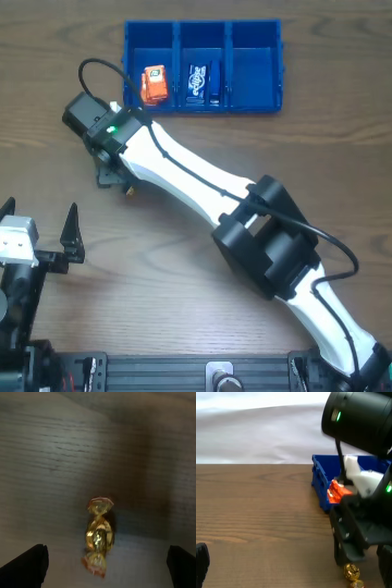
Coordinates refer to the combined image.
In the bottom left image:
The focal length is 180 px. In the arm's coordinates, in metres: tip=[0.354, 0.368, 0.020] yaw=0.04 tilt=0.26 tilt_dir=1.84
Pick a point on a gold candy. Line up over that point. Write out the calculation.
Gold candy: at (99, 539)
Spot straight below the gripper: (112, 531)
Offset right in the picture ≈ -0.008 m
Offset up in the picture ≈ -0.004 m
Picture right, in the arm's axes = (cos(yaw), sin(yaw)) = (cos(0.04), sin(0.04)) = (0.999, 0.040)
Picture up, in the arm's axes = (-sin(yaw), cos(yaw)) = (-0.040, 0.999)
Move = offset right × picture right + offset up × picture up = -0.008 × (0.999, 0.040) + (-0.004) × (-0.040, 0.999) = (-0.008, -0.004) m
Target = tip + move = (0.354, 0.368) + (-0.008, -0.004) = (0.346, 0.364) m
Distance to move = √((-0.008)² + (-0.004)²) = 0.009 m
Lined up before moving (within 0.02 m)? 0.009 < 0.02, so yes
